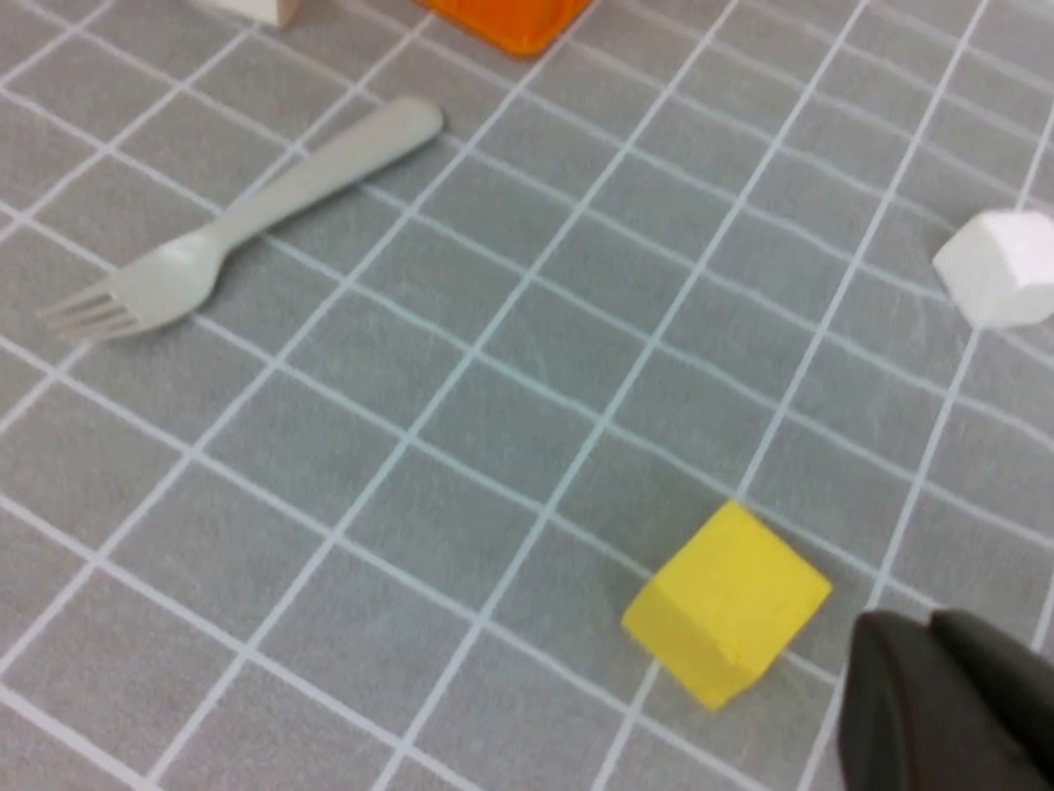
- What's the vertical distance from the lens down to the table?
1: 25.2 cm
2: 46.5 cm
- 1
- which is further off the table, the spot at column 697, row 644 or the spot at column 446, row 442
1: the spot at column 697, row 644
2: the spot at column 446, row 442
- 1
